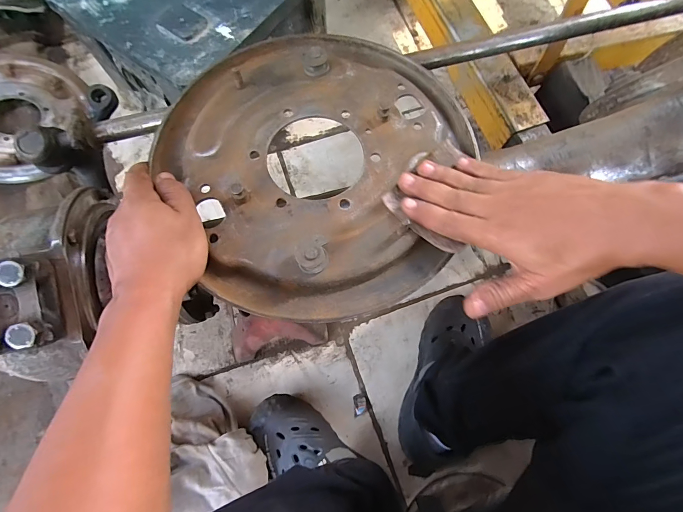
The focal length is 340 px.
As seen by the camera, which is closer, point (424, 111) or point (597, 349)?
point (597, 349)

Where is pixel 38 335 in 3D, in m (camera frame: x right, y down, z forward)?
(-0.216, 0.057, 0.246)

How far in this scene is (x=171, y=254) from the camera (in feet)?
0.850

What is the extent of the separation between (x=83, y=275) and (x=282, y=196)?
0.583ft

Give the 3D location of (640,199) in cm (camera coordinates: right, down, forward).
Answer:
(19.1, -3.6, 22.0)

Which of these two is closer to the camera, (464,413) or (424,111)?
(424,111)

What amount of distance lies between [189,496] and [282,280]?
394 mm

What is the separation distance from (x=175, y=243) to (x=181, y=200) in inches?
1.73

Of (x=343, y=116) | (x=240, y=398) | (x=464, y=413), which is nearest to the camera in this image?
(x=343, y=116)

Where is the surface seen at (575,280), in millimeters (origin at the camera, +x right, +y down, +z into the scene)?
(168, 17, 247)

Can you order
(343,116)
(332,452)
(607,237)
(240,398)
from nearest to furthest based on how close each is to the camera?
1. (607,237)
2. (343,116)
3. (332,452)
4. (240,398)

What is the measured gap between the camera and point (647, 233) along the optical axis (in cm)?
21.8

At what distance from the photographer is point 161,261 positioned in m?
0.255

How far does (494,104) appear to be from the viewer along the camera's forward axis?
0.595m

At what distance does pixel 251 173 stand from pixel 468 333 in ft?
1.490

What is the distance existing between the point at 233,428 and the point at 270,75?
19.58 inches

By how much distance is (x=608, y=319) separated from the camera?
29.8 cm

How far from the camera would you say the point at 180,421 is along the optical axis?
0.521 metres

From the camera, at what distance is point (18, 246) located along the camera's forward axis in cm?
28.1

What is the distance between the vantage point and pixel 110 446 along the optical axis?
0.178 metres

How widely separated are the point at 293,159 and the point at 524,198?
1.829 feet

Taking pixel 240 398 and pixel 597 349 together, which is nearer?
pixel 597 349

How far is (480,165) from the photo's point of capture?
0.309m
